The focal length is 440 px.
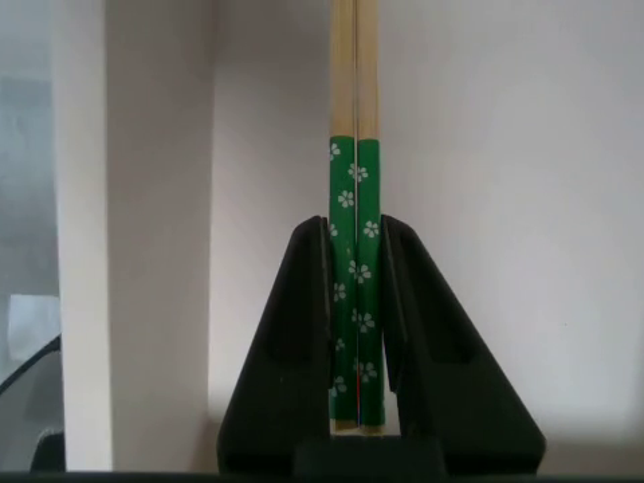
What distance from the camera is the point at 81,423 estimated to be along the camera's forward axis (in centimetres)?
13.4

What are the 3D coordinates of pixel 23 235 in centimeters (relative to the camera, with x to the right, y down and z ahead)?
(-43.2, -0.9, 63.2)

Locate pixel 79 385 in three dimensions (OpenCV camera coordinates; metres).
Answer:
(-0.072, 0.043, 0.129)

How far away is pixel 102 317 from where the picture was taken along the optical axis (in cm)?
12.4

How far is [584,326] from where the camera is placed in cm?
28.0

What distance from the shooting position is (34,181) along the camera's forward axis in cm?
61.6

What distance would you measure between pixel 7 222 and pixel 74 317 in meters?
0.638

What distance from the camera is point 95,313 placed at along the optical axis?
0.406 ft

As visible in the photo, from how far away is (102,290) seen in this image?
4.85 inches

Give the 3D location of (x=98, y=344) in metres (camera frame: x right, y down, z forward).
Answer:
(-0.064, 0.029, 0.126)

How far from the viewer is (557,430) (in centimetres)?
31.3

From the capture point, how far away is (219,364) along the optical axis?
11.14 inches

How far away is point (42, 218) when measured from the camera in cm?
62.6

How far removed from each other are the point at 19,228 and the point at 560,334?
0.690m
